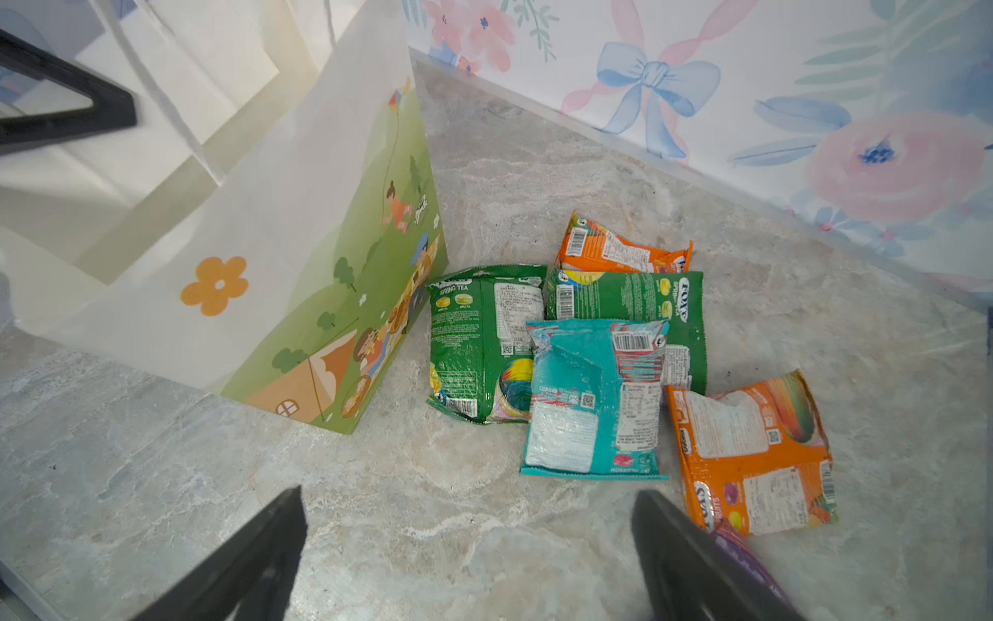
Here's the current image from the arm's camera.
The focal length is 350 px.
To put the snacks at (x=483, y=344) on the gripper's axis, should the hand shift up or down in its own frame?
down
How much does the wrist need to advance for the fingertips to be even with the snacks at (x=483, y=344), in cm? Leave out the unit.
23.4
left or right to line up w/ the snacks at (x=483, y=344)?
right
